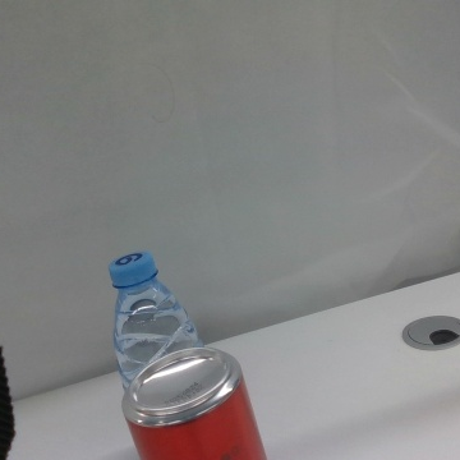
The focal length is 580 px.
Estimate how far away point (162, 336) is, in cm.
40.7
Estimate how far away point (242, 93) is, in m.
0.563
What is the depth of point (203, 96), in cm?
55.6
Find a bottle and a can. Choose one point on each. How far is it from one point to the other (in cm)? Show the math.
Bottle: pixel (155, 330), depth ≈ 40.5 cm
Can: pixel (185, 401), depth ≈ 29.1 cm
Difference in the image plane ≈ 3.4 cm
Depth difference = 40.5 − 29.1 = 11.4 cm
Total distance = √(difference in the image plane² + depth difference²) = √(3.4² + 11.4²) = 11.9 cm
